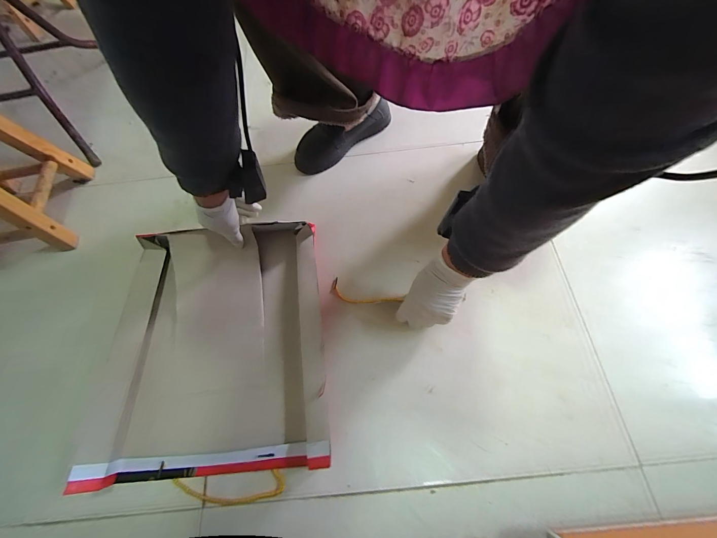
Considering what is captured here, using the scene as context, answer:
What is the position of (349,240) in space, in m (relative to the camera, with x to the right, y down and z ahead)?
(-0.019, -0.057, 0.606)

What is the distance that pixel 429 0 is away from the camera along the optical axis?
1.193 feet

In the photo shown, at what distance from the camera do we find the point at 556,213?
21.8 cm

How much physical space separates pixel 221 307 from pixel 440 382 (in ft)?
1.259

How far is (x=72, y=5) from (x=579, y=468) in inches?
64.98

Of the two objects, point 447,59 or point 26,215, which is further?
point 26,215

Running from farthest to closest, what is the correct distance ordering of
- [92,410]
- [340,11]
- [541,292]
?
1. [541,292]
2. [92,410]
3. [340,11]

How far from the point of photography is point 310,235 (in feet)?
1.764

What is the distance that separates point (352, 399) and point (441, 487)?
163 mm

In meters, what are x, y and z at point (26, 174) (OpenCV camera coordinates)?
(-0.744, -0.212, 0.678)

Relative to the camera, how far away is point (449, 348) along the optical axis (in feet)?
1.586

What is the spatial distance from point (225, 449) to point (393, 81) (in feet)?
1.818

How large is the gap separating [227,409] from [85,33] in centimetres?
137.6

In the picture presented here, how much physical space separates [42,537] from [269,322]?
0.458 meters

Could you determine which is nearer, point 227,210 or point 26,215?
point 227,210

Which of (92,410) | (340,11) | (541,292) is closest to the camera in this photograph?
(340,11)

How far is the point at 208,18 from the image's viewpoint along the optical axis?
9.39 inches

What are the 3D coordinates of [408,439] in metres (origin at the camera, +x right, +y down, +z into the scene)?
(0.072, 0.244, 0.434)

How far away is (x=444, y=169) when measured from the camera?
2.076ft

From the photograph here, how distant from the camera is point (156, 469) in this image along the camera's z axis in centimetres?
42.6

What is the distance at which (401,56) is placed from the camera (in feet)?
1.264

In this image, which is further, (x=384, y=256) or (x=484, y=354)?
(x=384, y=256)

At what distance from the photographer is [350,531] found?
0.403 metres
